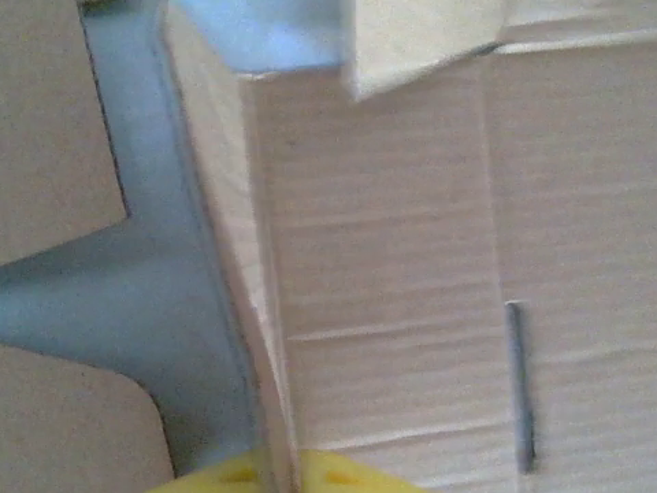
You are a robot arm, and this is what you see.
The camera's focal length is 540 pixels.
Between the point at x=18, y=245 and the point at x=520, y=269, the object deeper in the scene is the point at x=520, y=269.
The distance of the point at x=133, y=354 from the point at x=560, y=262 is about 100 mm.
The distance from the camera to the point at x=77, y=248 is 104 mm.
